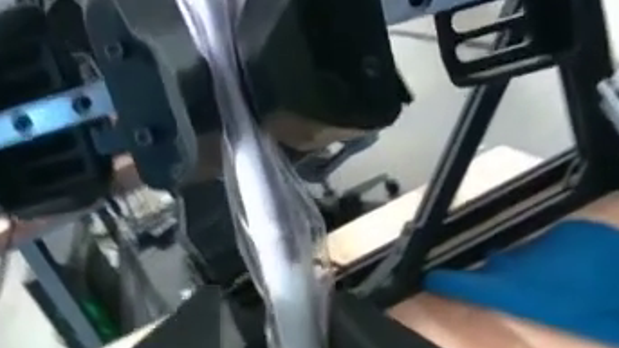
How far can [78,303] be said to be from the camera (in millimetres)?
1686

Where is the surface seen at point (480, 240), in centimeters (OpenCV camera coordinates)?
(16.1, 6.5, 58.4)

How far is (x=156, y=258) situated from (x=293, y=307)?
104.55 inches

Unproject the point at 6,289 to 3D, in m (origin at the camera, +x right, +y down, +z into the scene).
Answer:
(-1.946, 0.735, 3.474)

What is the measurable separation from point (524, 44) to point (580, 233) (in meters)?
0.423

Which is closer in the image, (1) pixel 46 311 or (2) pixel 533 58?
(2) pixel 533 58

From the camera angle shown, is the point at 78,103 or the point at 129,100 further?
the point at 78,103

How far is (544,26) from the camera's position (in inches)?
7.64

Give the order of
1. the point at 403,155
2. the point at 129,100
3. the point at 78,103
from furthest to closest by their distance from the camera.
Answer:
the point at 403,155 → the point at 78,103 → the point at 129,100

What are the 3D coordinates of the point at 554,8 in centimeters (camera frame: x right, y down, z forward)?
(7.2, -4.9, 19.0)

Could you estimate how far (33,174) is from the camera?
18.6 centimetres

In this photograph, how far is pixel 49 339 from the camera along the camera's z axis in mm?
2694

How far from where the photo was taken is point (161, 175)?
15.9 centimetres

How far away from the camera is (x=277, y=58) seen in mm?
117

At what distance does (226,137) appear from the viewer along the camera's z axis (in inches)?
4.29

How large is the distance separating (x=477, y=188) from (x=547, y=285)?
20.6cm

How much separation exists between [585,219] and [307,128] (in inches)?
20.40

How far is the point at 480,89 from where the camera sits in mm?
539

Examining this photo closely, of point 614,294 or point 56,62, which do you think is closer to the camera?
point 56,62

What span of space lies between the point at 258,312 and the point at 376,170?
207.9 centimetres

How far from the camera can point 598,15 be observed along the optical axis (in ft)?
1.792

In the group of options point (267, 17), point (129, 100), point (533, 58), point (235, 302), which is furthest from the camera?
point (235, 302)
